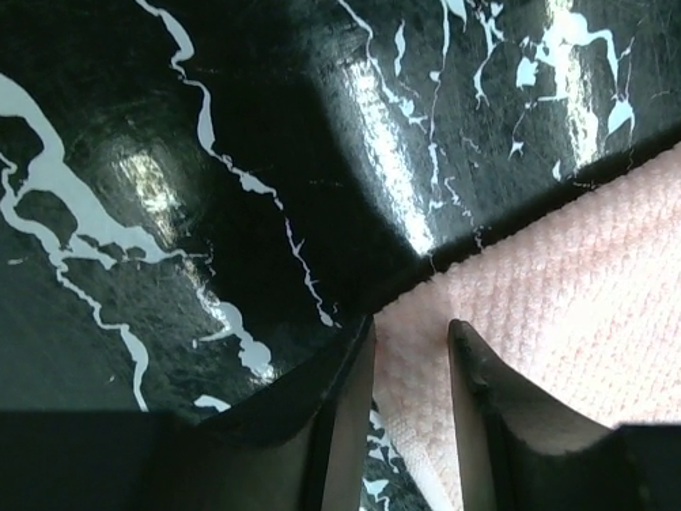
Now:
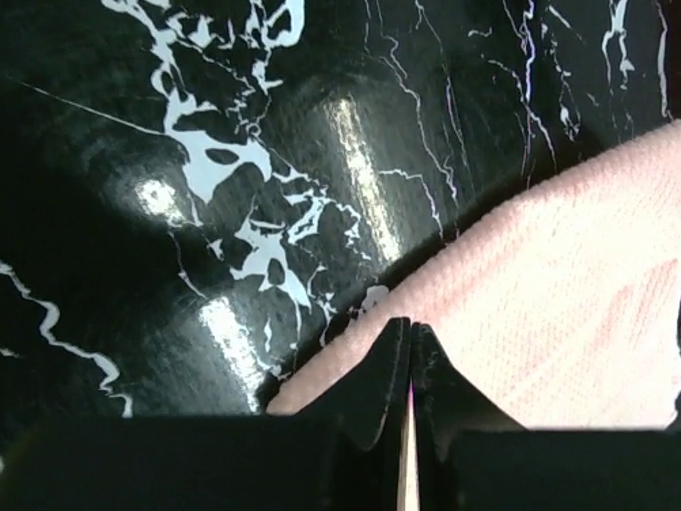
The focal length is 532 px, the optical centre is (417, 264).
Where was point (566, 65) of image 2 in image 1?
out of view
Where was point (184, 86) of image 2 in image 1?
out of view
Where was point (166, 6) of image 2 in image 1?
out of view
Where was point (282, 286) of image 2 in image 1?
out of view
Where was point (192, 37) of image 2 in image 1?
out of view
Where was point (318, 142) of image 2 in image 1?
out of view
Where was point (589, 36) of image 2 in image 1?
out of view
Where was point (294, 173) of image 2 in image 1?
out of view
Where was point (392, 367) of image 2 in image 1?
on the gripper
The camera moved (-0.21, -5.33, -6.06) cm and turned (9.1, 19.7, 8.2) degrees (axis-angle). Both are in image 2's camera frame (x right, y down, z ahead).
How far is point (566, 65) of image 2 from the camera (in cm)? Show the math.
Same point in image 1: out of view, so can't triangulate
Depth ≈ 25.4 cm
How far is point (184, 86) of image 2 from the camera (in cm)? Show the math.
Same point in image 1: out of view, so can't triangulate
Depth ≈ 15.3 cm
